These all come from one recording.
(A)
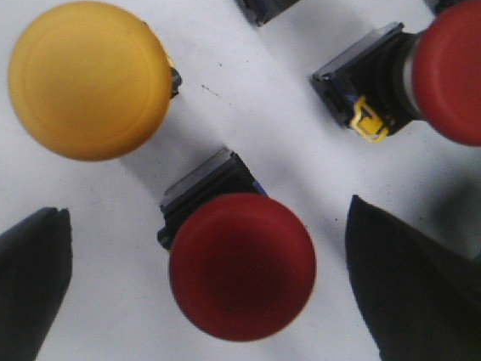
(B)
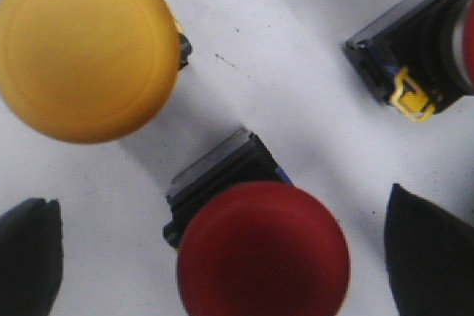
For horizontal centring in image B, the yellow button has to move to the right.
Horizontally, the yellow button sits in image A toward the left.
